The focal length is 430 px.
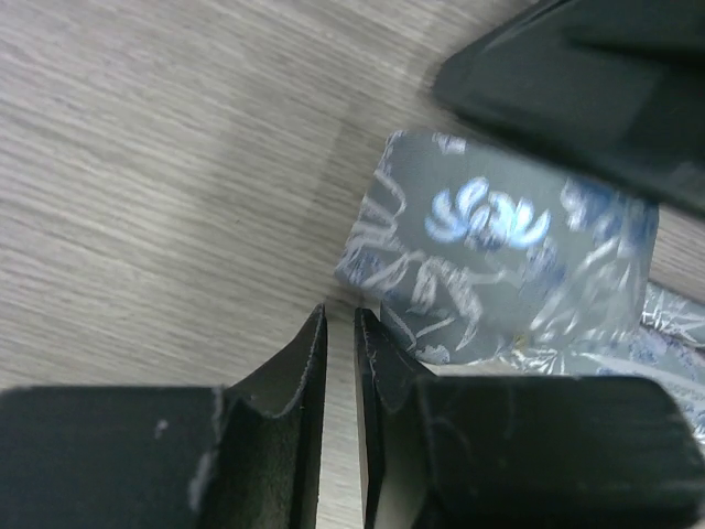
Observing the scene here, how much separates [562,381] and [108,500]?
3.5cm

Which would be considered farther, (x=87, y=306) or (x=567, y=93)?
(x=87, y=306)

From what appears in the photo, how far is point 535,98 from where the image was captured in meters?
0.10

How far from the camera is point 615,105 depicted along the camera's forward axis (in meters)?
0.09

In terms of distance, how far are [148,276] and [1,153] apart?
0.06 m

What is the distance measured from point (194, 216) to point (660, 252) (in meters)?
0.17

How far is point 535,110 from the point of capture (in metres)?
0.10

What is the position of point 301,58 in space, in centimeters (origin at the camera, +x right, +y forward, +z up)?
(-1.6, 13.5, 6.5)

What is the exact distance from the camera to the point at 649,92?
9.0 cm

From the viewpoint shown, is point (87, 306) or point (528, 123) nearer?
point (528, 123)

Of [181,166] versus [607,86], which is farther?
[181,166]

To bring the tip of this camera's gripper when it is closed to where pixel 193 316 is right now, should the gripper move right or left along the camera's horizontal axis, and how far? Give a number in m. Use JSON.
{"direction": "left", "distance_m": 0.052}

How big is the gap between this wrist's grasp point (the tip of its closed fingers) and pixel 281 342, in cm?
2.4

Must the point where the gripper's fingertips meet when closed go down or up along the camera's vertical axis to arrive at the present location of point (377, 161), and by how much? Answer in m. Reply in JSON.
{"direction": "up", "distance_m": 0.053}

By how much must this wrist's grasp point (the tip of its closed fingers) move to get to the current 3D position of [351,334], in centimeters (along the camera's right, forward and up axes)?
(0.3, 0.5, -0.6)

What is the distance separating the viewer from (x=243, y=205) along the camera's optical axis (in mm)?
143

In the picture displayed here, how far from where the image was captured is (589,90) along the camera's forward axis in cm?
9.7

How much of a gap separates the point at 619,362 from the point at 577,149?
93 millimetres

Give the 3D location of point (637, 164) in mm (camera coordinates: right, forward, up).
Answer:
(59, 89, 21)

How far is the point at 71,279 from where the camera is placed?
0.14 m

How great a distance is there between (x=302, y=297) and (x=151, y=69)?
0.09 m

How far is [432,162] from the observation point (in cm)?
11.8

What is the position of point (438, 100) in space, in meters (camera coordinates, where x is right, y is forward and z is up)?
(0.025, 0.124, 0.048)

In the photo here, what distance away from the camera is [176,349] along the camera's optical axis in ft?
0.49

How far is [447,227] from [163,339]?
10.3cm
